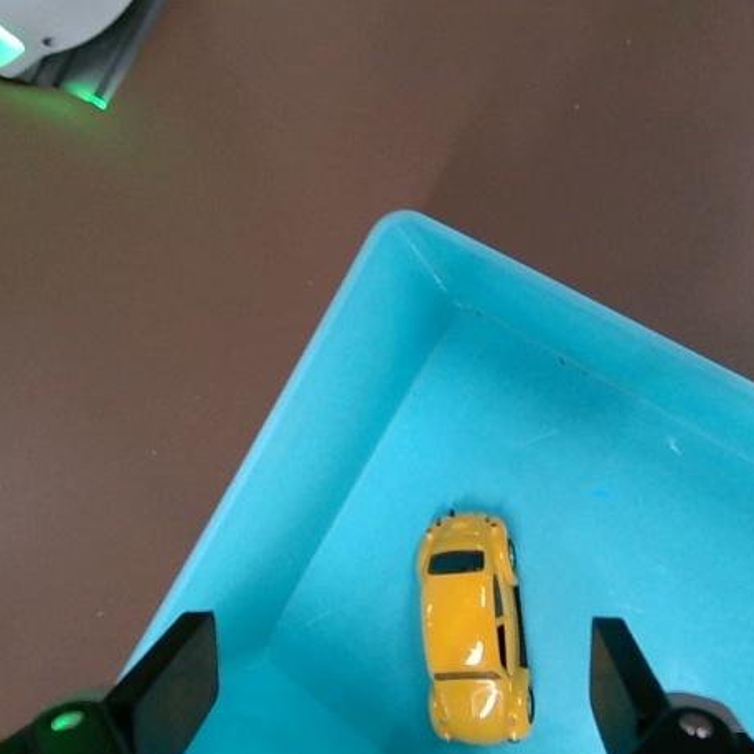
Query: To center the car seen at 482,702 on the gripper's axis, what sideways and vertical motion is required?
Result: 2.6 cm to the right, then 8.9 cm down
